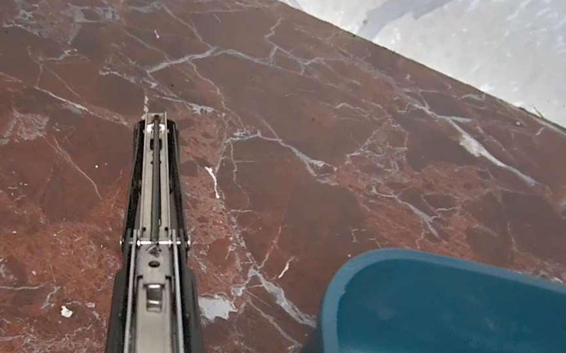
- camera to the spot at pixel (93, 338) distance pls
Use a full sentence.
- The camera is separated from the spot at pixel (93, 338) by 18.8 centimeters.
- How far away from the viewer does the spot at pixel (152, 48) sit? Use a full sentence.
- The spot at pixel (152, 48) is at a depth of 38.0 centimeters.
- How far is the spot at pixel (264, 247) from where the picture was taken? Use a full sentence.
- The scene depth at the spot at pixel (264, 247) is 27.3 centimeters.
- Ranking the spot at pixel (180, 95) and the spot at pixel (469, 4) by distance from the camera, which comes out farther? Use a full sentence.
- Between the spot at pixel (180, 95) and the spot at pixel (469, 4), the object deeper in the scene is the spot at pixel (469, 4).
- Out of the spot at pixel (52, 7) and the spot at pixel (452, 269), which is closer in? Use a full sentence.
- Out of the spot at pixel (52, 7) and the spot at pixel (452, 269), closest to the camera is the spot at pixel (452, 269).
